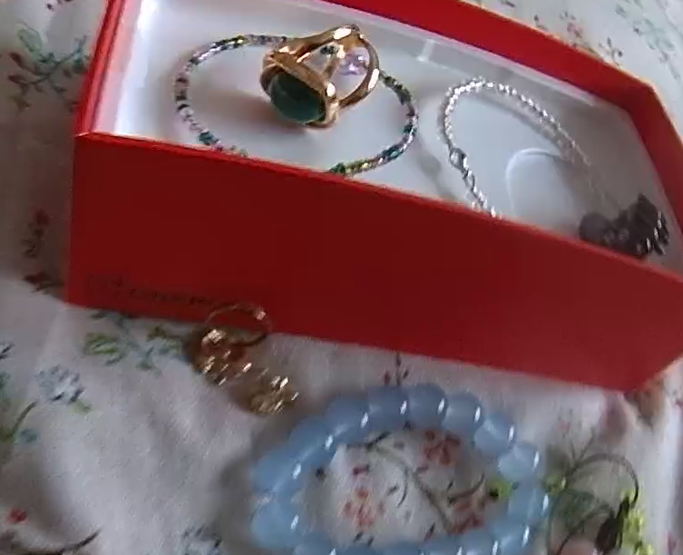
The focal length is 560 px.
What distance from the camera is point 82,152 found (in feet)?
0.375

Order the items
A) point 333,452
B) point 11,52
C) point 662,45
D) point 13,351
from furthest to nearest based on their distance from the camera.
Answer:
point 662,45 > point 11,52 > point 333,452 > point 13,351

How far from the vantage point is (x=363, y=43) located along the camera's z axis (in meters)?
0.165

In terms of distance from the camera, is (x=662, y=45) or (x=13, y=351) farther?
(x=662, y=45)

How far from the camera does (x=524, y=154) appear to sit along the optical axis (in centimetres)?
19.7

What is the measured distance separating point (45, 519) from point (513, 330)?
0.406 feet

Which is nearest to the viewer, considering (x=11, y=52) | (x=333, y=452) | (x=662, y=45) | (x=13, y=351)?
(x=13, y=351)

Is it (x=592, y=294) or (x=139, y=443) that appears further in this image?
(x=592, y=294)

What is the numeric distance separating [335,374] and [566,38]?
23.9 centimetres

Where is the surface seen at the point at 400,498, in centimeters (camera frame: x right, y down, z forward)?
(1.6, 5.4, 15.8)

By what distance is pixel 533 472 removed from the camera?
175mm

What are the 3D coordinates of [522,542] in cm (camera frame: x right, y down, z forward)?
(5.1, 6.8, 16.3)

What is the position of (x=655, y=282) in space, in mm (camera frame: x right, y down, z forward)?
(81, -2, 157)

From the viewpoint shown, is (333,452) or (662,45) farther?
(662,45)

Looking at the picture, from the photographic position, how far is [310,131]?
16.1cm

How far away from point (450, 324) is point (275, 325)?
4.5 centimetres

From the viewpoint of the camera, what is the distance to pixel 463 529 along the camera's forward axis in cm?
15.9

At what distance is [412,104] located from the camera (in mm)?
176

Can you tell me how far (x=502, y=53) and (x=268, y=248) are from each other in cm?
11.9

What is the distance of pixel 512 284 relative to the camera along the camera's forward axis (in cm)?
15.5

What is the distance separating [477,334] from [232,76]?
91 millimetres

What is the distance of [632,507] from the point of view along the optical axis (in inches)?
7.23

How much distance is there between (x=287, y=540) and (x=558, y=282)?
8.9 cm
